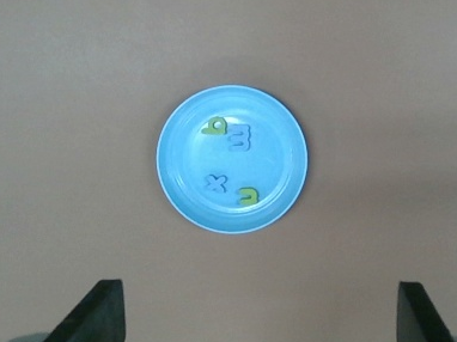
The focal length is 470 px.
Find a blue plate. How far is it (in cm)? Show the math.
Pixel: (180, 187)
Edges: (156, 159), (308, 159)
Size in the image = 308 - 156 = 152 px
True size ≈ 20.2 cm
Depth = focal length × true size / size in the image = 470 × 20.2 / 152 = 62.5 cm
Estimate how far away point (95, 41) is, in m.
0.619
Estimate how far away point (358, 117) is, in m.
0.640
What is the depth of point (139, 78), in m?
0.625
